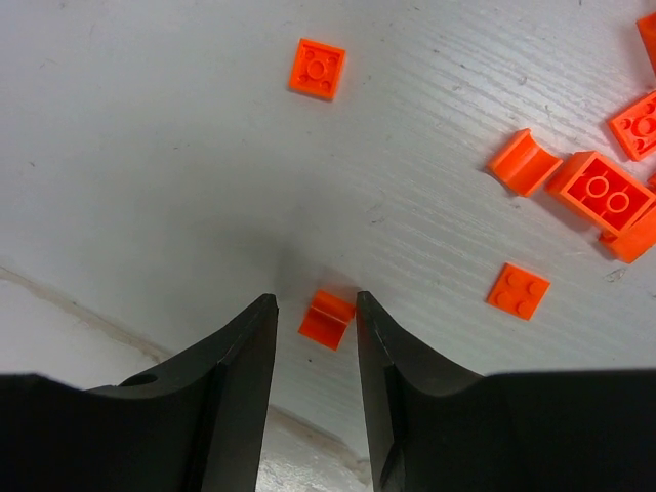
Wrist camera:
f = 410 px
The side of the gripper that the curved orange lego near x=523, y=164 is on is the right.
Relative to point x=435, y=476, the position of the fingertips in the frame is higher.
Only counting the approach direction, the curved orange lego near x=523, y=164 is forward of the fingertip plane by 0.025 m.
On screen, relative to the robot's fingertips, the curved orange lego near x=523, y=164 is higher.
